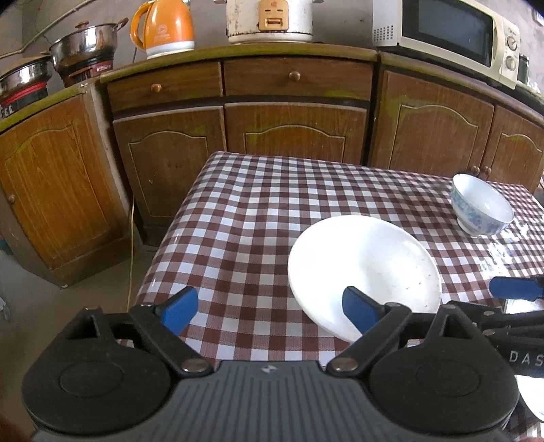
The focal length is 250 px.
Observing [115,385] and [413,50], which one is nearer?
[115,385]

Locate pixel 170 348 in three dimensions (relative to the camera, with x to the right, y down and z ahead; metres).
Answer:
(-0.030, 0.035, 0.067)

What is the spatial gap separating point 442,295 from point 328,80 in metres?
0.52

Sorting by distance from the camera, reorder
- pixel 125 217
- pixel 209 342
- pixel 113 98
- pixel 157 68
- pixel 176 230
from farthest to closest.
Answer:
pixel 125 217 → pixel 113 98 → pixel 157 68 → pixel 176 230 → pixel 209 342

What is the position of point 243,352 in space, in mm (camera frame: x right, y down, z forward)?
(-25, 108, 209)

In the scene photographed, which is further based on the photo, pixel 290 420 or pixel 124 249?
pixel 124 249

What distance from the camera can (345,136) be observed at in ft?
1.98

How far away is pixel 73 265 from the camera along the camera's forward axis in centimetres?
73.6

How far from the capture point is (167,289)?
0.25m

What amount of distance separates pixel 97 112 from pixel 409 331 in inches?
33.88

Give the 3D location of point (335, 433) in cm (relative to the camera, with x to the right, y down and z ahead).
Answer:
(1.3, 4.0, 3.7)

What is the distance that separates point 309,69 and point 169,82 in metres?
0.36

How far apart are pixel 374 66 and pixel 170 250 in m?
0.59

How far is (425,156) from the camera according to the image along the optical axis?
584 millimetres

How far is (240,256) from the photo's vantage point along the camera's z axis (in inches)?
11.76

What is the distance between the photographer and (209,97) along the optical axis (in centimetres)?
57.3

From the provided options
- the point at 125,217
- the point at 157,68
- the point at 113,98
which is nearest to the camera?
the point at 157,68

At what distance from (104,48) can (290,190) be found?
34.93 inches

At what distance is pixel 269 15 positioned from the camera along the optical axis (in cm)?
48.8

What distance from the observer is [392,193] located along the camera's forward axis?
405 millimetres

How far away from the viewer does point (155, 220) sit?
850 millimetres

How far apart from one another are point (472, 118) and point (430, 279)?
59.7cm

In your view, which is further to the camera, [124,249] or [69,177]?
[124,249]
